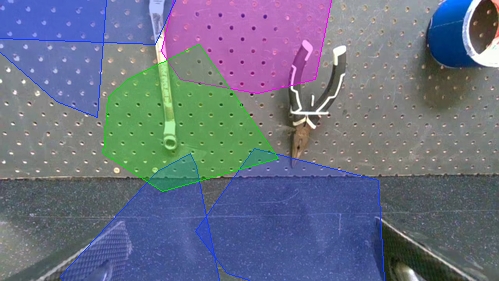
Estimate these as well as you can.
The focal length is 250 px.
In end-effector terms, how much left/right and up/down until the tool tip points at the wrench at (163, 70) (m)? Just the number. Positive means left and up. [0.109, 0.016]
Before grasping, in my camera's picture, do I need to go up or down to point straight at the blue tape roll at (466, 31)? up
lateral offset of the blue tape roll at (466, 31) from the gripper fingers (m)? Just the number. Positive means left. -0.221
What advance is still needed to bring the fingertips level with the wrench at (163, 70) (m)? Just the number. 0.225
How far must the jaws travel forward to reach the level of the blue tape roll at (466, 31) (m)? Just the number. 0.235
